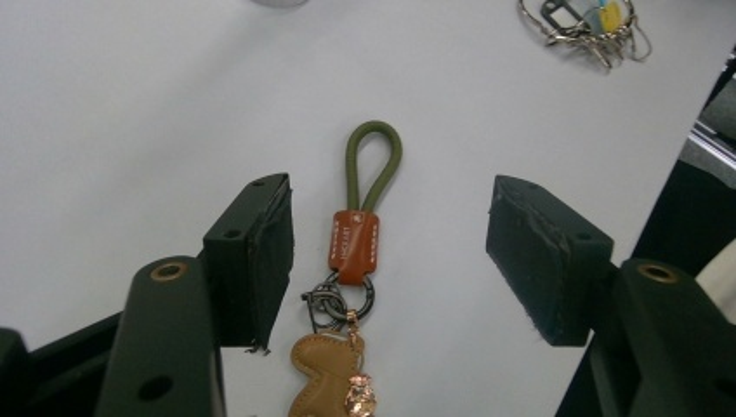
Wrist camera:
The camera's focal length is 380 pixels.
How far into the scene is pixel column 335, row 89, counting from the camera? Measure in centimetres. 25.2 cm
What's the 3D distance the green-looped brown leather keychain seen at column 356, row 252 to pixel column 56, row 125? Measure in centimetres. 18.7 cm
